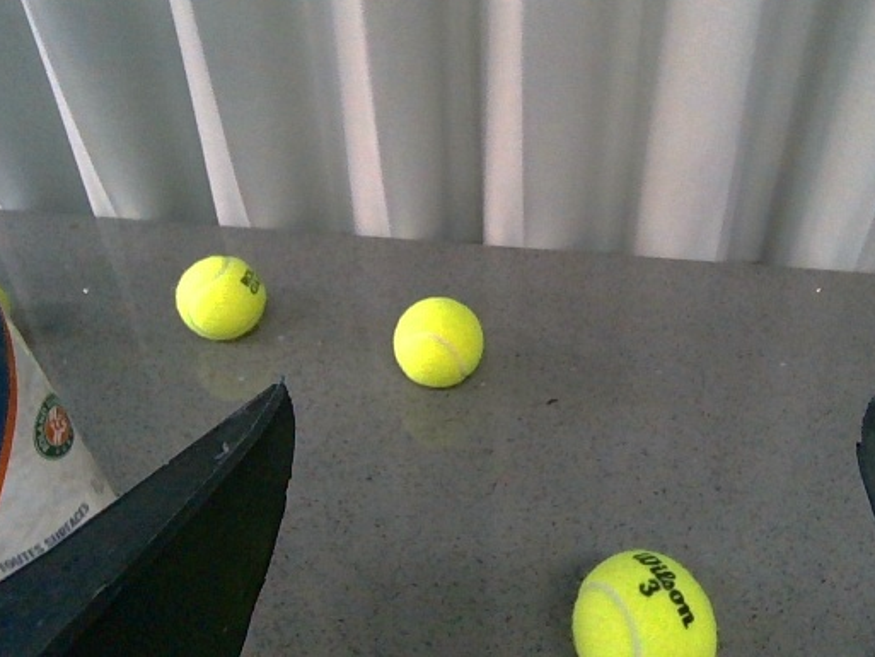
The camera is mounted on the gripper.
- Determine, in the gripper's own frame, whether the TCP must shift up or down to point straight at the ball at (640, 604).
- Down.
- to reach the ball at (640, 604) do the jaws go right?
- Yes.
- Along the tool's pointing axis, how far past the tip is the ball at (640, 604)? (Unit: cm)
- 10.7 centimeters.
